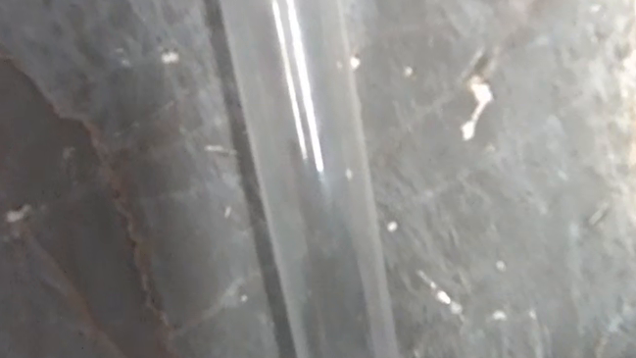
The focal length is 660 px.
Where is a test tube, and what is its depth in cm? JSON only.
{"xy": [282, 11], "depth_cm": 8.9}
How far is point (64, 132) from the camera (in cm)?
9.6
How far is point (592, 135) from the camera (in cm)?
9.1
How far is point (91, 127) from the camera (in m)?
0.10
